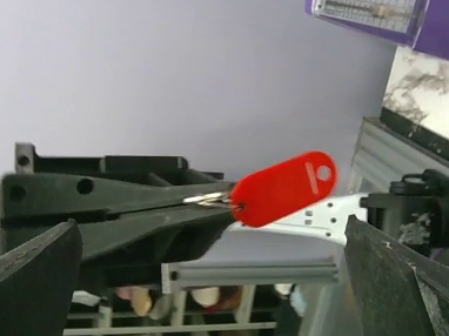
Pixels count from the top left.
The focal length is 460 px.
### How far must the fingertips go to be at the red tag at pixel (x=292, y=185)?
49 mm.

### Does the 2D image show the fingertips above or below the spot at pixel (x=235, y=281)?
Above.

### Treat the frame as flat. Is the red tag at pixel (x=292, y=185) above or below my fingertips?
Above.

